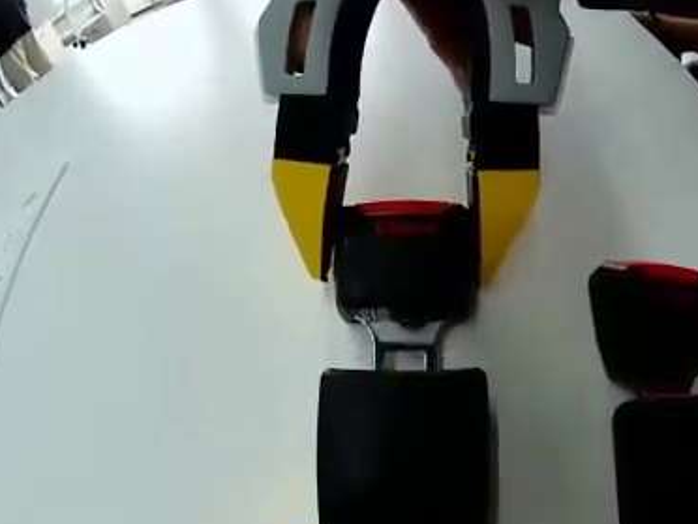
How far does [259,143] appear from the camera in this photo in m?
0.225

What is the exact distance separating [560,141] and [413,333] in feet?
0.484

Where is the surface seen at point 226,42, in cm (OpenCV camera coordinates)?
(-12.4, -22.3, 34.0)

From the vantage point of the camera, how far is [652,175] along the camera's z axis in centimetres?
17.8

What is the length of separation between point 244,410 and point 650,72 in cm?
39.1

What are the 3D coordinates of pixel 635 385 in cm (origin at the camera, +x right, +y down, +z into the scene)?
(10.8, 4.1, 11.6)

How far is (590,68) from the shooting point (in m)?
0.245

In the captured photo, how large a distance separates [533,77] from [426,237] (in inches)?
2.69

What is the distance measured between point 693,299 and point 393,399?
0.393ft

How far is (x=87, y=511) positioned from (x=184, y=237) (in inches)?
5.57

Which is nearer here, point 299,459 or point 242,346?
point 299,459

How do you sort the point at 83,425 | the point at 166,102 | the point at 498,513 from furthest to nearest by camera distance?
1. the point at 166,102
2. the point at 83,425
3. the point at 498,513

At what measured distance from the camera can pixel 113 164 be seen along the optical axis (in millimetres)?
255

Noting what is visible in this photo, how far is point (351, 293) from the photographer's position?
0.140m

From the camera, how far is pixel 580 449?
112mm

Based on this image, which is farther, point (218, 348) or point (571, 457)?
point (218, 348)

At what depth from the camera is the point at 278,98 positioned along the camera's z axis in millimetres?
130

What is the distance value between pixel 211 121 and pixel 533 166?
0.700 ft

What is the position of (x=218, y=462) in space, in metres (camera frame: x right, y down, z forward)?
(-0.051, 0.072, 0.130)

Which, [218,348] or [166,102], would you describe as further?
[166,102]

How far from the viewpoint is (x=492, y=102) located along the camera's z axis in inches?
4.56

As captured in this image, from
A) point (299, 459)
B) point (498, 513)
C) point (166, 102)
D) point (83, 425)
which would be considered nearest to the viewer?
point (498, 513)

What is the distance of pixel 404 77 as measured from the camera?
0.802ft
